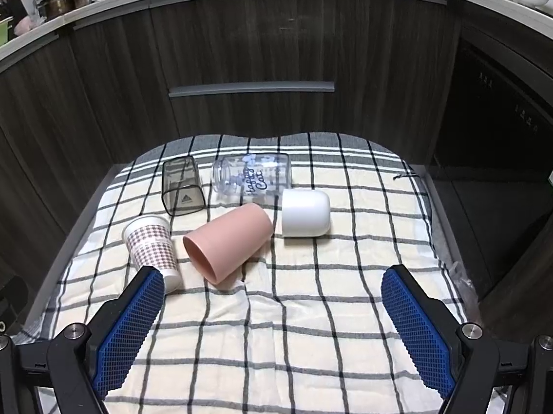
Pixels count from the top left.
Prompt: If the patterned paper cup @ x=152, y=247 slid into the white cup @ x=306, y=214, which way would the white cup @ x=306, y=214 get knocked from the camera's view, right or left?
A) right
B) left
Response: A) right

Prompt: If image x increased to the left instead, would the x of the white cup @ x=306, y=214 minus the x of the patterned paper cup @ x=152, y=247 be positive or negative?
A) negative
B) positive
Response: A) negative

